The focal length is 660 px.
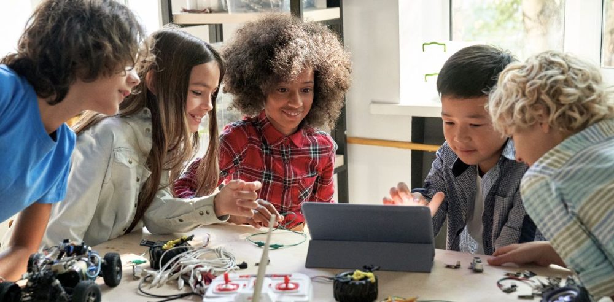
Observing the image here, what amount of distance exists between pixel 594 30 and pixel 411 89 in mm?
732

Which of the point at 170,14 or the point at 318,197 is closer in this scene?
the point at 318,197

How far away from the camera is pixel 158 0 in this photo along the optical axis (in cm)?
299

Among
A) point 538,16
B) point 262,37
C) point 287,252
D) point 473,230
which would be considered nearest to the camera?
point 287,252

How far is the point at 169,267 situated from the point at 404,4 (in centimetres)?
170

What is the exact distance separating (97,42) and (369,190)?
6.03 feet

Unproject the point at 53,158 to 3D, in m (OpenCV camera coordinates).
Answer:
(-0.54, 0.02, 1.42)

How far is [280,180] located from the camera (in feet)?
6.78

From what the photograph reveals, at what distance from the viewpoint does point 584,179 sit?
980 millimetres

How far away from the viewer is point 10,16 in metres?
2.84

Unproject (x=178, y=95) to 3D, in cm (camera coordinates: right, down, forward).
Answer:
(-33, -14, 170)

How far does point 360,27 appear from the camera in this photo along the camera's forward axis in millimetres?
2756

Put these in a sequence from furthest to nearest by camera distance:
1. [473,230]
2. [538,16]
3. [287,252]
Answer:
[538,16]
[473,230]
[287,252]

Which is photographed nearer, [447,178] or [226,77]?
[447,178]

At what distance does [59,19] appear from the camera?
1263 millimetres

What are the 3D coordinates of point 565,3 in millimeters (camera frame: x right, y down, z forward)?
(952, -542, 2449)

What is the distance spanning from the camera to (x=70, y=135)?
1.46 metres

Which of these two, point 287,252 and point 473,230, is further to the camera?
point 473,230

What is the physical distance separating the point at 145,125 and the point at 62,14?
17.1 inches

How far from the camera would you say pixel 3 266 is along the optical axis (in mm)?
1353

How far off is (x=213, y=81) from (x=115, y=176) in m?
0.39

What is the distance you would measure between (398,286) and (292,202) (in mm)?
922

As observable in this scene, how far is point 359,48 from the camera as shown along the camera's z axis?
278cm
